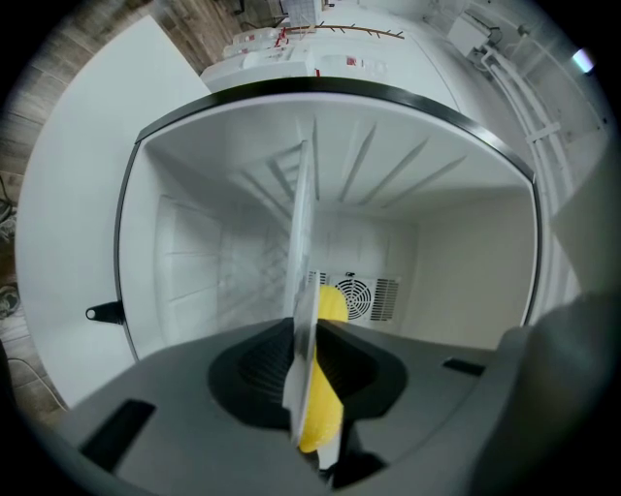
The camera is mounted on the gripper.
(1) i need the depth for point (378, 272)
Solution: Looking through the camera, point (378, 272) is about 26.3 cm away.
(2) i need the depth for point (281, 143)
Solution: Looking through the camera, point (281, 143) is about 10.7 cm away.
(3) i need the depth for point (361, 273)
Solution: Looking through the camera, point (361, 273) is about 26.6 cm away.
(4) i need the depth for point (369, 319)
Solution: Looking through the camera, point (369, 319) is about 26.5 cm away.
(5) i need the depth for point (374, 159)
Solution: Looking through the camera, point (374, 159) is about 11.2 cm away.
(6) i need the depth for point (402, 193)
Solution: Looking through the camera, point (402, 193) is about 16.5 cm away.
